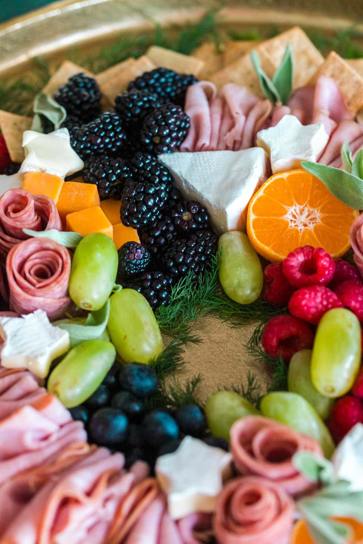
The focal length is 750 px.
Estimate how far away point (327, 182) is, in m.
0.349
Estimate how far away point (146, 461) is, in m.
0.295
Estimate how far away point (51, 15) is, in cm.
50.2
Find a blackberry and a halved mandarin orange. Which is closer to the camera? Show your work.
Blackberry: pixel (164, 84), depth ≈ 42.0 cm
Halved mandarin orange: pixel (297, 217), depth ≈ 35.7 cm
Depths: 35.7 < 42.0
Closer to the camera: halved mandarin orange
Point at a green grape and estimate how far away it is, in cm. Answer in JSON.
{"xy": [93, 271], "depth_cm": 32.0}
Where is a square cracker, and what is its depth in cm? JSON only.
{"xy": [299, 54], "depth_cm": 45.0}
